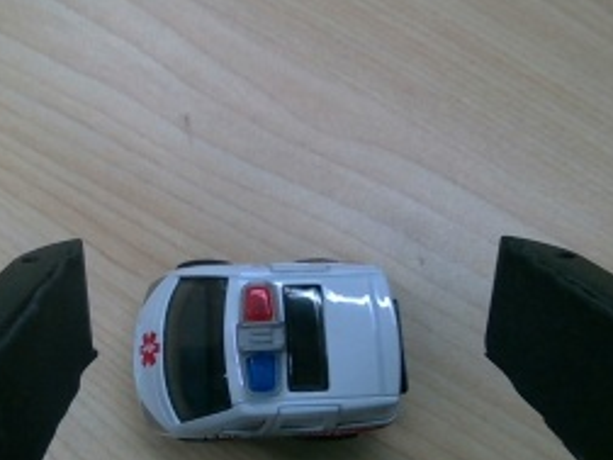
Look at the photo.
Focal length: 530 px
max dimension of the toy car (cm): 5.9
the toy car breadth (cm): 3.6
